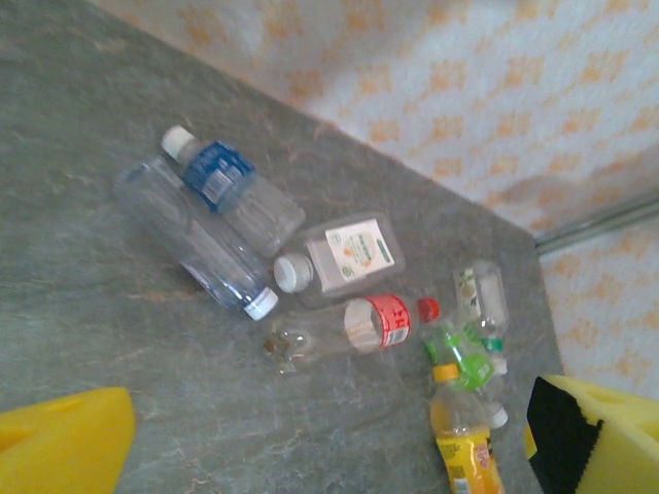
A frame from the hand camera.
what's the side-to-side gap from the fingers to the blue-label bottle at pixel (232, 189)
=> Left 95 mm
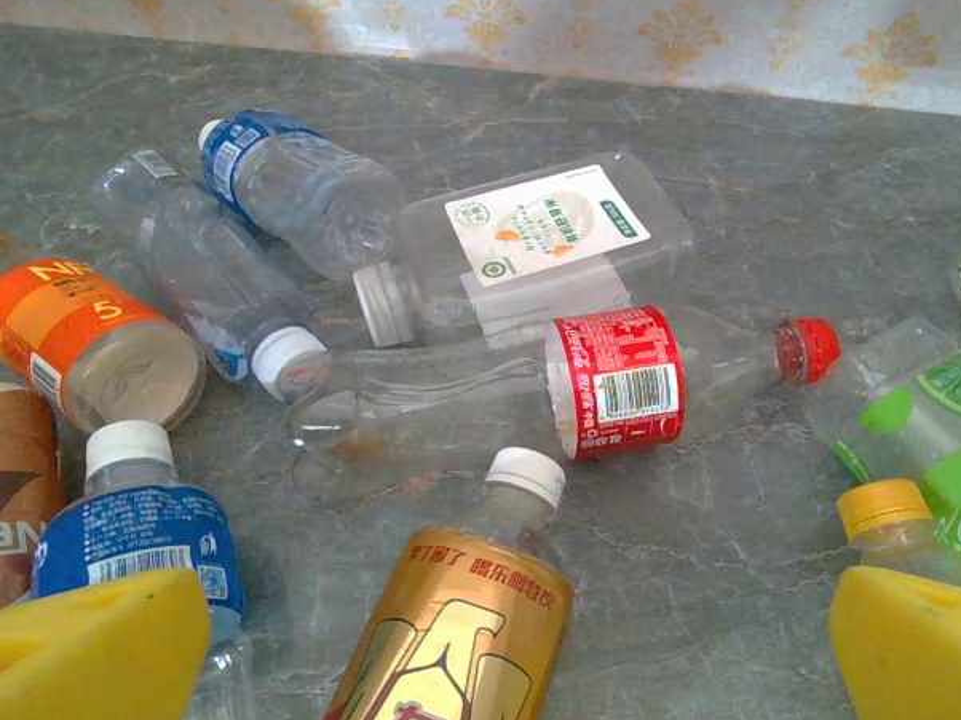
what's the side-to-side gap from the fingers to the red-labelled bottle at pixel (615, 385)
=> Right 38 mm
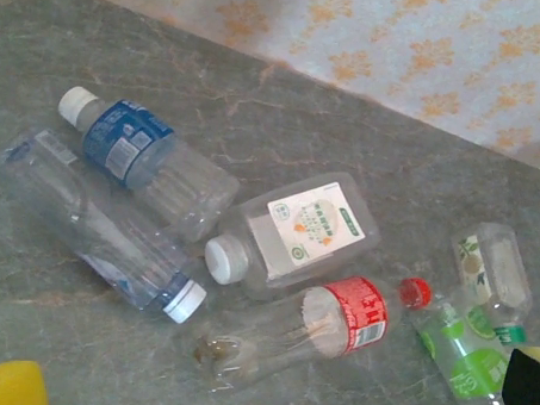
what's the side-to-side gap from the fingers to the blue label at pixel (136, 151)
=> Left 106 mm
